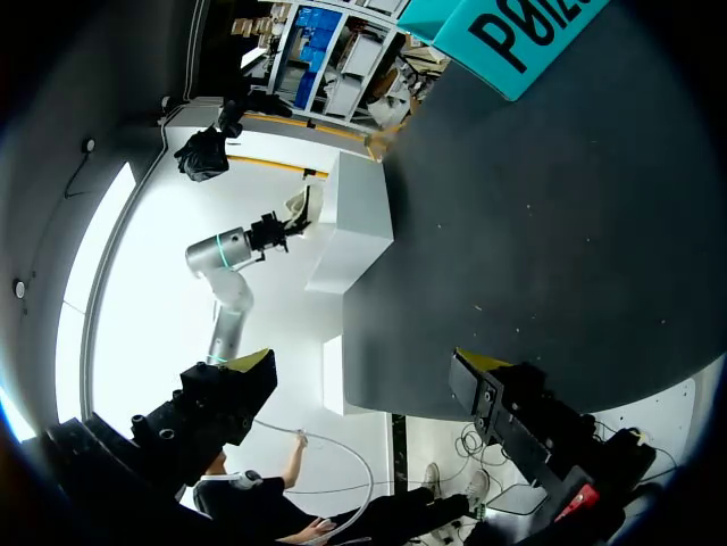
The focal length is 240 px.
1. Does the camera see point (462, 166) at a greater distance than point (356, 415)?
No.
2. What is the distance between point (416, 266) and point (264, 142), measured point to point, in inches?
Approx. 84.6 inches.
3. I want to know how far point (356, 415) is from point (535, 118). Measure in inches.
Approx. 71.4 inches.
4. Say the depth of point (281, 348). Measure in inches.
Approx. 58.5 inches.
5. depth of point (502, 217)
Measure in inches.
Approx. 10.8 inches.
